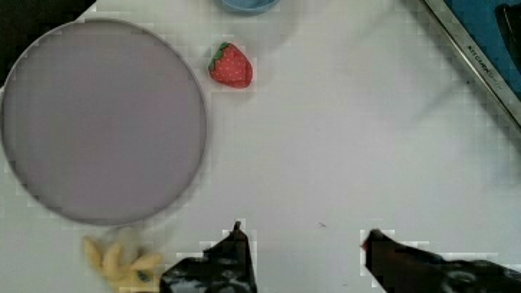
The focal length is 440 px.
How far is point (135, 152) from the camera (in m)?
0.55
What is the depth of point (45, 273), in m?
0.55
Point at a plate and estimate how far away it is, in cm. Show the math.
Location: (102, 119)
Endpoints: (0, 122), (205, 122)
Size in the image = 205 - 0 = 205 px
Physical size ≈ 23.8 cm
Depth = focal length · physical size / size in the image = 440 · 23.8 / 205 = 51.1 cm
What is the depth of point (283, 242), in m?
0.56
